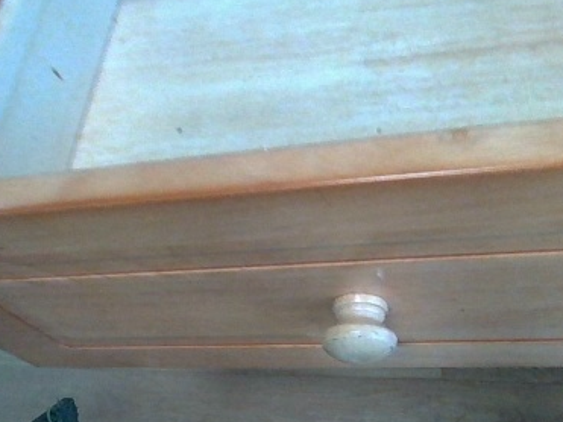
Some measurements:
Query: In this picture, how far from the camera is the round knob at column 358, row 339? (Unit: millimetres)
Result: It's roughly 189 millimetres from the lens.
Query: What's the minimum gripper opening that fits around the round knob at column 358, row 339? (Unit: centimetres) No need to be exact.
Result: Just about 2 centimetres.
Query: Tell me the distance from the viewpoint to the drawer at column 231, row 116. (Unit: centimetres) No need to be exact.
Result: 32 centimetres from the camera.
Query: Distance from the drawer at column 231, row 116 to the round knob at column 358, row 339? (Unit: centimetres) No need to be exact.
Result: It's about 17 centimetres.
